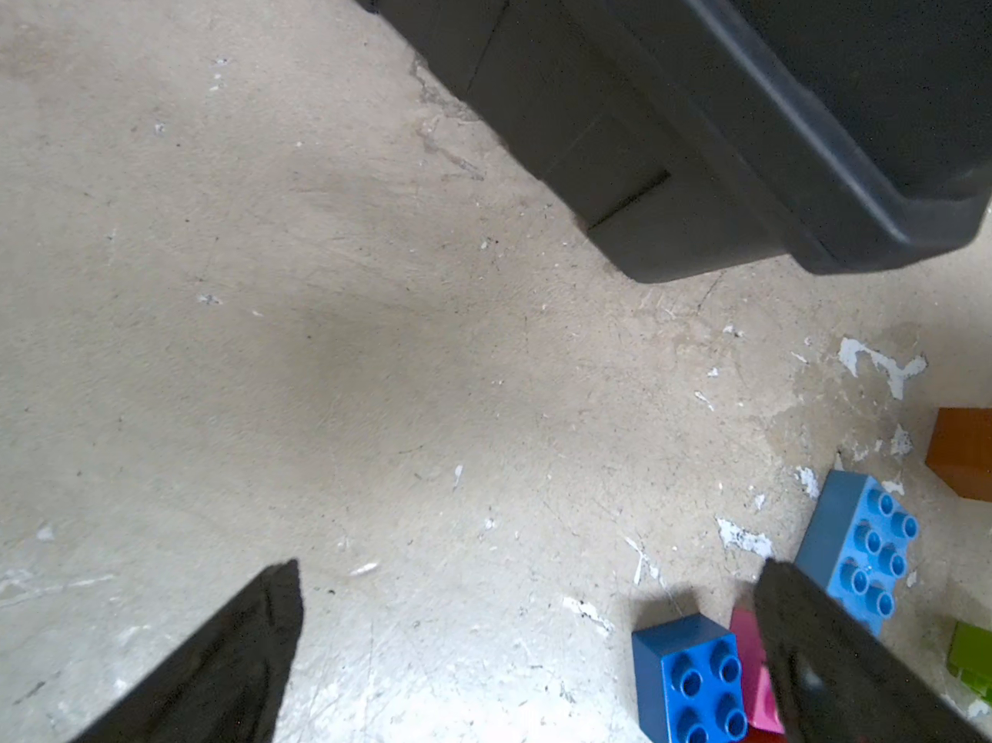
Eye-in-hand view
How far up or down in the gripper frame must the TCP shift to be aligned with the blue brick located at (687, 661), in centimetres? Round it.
down by 9 cm

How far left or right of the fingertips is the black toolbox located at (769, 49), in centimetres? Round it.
right by 4 cm

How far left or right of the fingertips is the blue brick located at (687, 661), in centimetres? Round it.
right by 5 cm

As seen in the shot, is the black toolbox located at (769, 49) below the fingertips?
no

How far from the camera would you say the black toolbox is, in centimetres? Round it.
about 10 cm

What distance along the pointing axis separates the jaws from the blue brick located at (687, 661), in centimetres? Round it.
about 4 cm

